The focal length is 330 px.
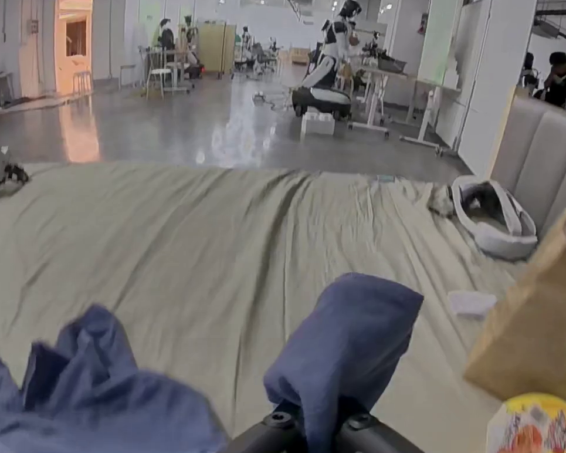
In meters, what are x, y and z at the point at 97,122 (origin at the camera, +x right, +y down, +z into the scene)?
(-2.424, -1.389, 3.851)

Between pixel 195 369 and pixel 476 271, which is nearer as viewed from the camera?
pixel 195 369

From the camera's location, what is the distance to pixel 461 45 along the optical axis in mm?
3165

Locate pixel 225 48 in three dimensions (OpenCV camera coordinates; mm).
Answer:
(-1204, -3560, 6102)

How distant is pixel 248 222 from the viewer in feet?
2.26

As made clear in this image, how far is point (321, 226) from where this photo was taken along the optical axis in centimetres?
69.6

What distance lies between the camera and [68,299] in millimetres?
453

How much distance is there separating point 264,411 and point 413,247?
18.01 inches

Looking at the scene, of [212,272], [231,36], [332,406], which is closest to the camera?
[332,406]

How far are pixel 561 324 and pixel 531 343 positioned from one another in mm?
43

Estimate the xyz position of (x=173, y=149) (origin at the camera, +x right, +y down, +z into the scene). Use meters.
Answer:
(-0.980, -0.694, 2.880)

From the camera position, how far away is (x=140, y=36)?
19.525 feet

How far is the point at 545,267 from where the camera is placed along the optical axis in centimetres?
25.3

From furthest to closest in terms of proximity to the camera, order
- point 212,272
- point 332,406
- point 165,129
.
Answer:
point 165,129
point 212,272
point 332,406

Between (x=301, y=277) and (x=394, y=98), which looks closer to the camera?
(x=301, y=277)

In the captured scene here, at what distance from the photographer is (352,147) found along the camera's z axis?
3.12m

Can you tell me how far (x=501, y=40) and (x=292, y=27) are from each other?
15.871ft

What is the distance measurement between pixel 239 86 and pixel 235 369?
6185mm

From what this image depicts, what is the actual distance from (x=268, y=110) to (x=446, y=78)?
2.29 metres

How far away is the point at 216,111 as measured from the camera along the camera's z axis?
4.22m

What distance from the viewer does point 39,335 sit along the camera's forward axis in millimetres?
382

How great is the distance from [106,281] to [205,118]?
3.69 metres

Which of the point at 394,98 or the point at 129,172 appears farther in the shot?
the point at 394,98
